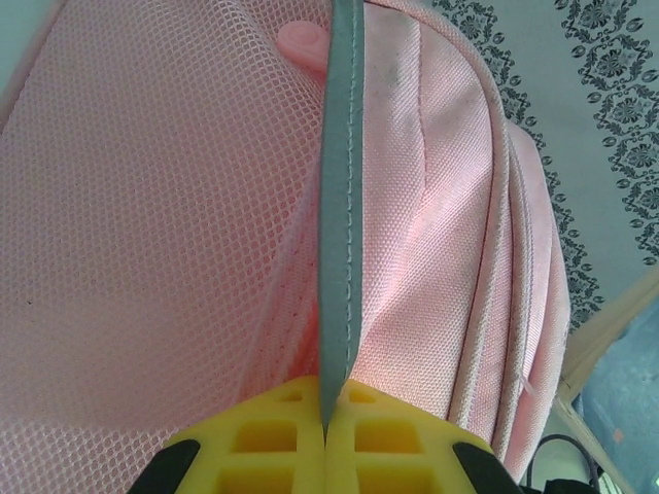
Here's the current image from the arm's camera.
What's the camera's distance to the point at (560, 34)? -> 19.0in
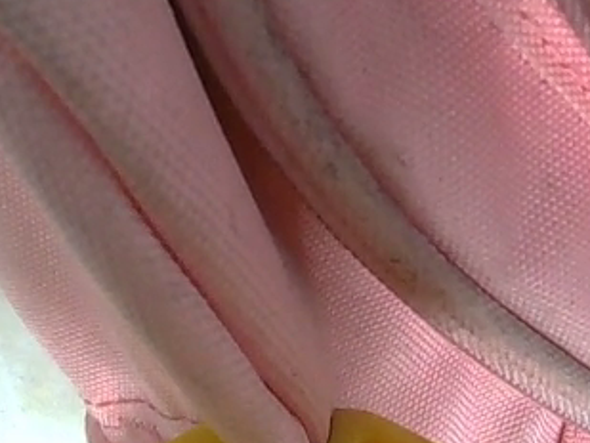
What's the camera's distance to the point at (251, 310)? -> 3.0in
